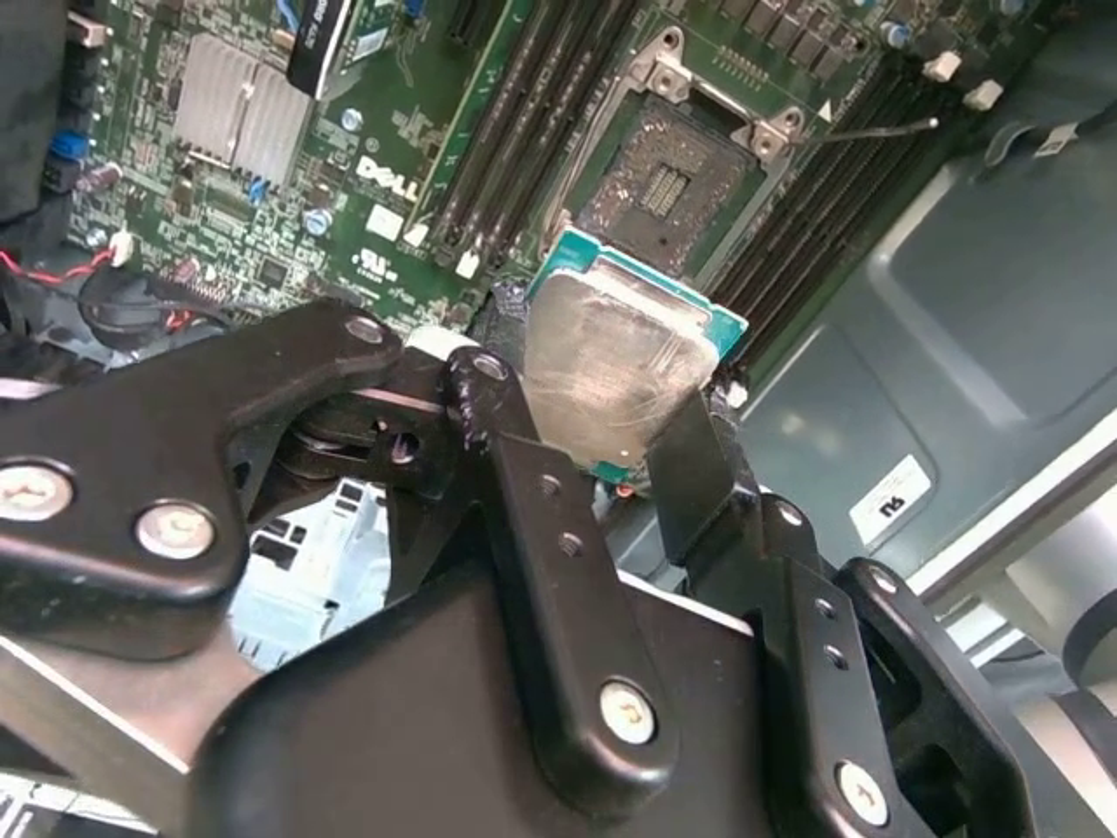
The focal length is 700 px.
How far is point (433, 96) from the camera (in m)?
0.262
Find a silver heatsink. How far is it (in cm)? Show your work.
Location: (241, 114)
Endpoints: (183, 86), (302, 132)
Apparent size = √((302 − 183)² + (132 − 86)²) = 128 px
Real size ≈ 4.4 cm
Distance from the camera = focal length × real size / apparent size = 700 × 4.4 / 128 = 24.1 cm
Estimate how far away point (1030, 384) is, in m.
0.201
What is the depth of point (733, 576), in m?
0.109
